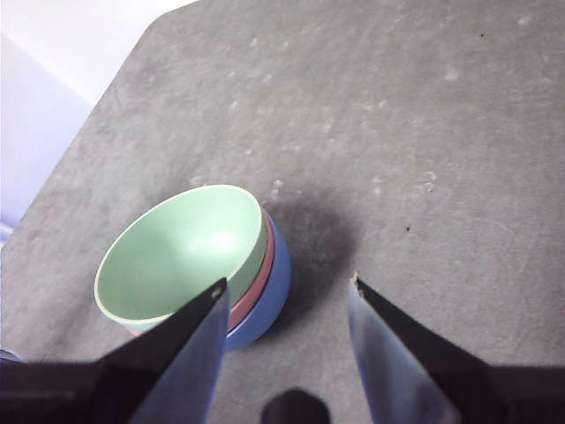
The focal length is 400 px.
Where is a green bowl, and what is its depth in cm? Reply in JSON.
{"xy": [181, 252], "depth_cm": 39.8}
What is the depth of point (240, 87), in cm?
62.5
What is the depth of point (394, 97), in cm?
45.0
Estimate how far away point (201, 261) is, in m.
0.402
